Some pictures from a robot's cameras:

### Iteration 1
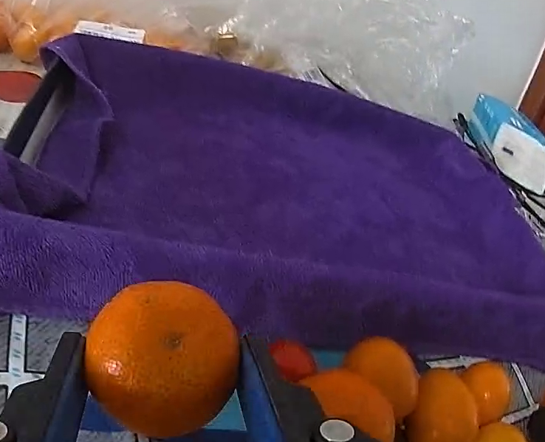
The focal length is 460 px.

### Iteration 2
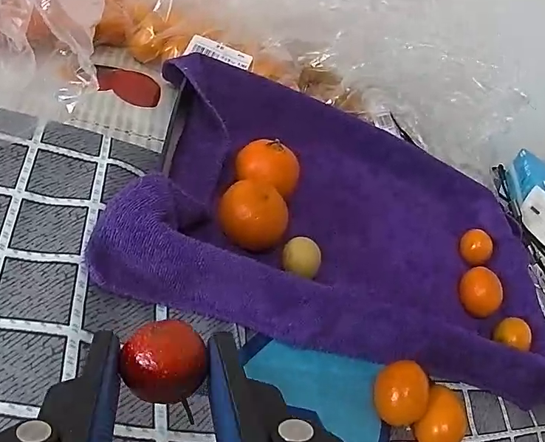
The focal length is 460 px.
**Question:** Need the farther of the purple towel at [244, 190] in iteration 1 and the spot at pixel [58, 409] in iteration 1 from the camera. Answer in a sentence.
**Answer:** I think the purple towel at [244, 190] in iteration 1.

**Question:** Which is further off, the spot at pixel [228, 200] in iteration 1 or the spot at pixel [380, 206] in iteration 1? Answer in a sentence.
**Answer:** The spot at pixel [380, 206] in iteration 1 sits farther back.

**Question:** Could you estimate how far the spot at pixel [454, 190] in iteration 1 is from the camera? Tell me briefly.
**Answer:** Maybe 34.6 centimetres.

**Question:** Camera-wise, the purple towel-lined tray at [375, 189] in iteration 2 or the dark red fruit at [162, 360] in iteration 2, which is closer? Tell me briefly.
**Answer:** Closer: the dark red fruit

